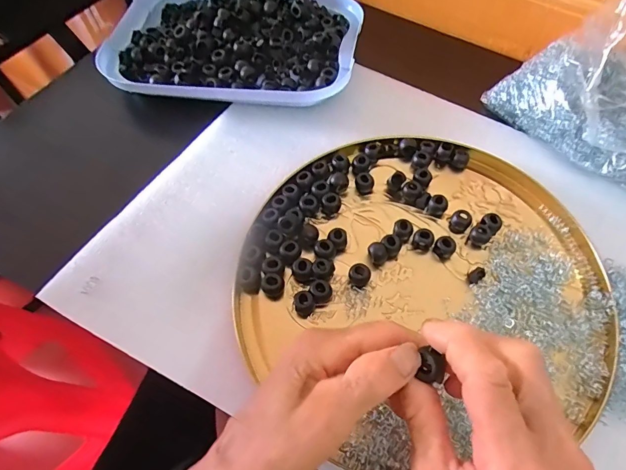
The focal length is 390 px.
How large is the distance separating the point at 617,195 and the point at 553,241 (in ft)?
0.397

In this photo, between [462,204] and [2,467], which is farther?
[2,467]

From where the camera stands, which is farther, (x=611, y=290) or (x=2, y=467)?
(x=2, y=467)

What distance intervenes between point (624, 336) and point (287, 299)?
261 mm

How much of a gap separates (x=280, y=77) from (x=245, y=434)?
1.104 ft

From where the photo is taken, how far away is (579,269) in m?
0.309

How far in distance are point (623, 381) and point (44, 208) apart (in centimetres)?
53.4

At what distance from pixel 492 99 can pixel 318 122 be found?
18.6cm

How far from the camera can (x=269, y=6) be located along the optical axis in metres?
0.427

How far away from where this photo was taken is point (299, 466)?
17.4cm

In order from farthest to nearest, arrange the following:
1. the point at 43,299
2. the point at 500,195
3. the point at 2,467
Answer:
the point at 2,467, the point at 500,195, the point at 43,299

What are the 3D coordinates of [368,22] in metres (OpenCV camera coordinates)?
(0.070, -0.254, 0.479)

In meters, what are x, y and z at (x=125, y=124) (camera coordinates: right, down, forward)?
(-0.196, -0.116, 0.445)

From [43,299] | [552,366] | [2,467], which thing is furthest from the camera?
[2,467]

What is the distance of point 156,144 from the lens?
1.541 ft

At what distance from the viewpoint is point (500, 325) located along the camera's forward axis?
0.923 feet

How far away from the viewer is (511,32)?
1.441ft

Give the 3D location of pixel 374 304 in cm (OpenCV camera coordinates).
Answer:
(5.1, 5.6, 30.1)

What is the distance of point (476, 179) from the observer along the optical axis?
358mm

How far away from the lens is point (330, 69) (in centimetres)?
39.9

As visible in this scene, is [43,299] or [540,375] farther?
[43,299]

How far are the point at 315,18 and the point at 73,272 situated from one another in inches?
13.26

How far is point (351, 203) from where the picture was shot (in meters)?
0.353
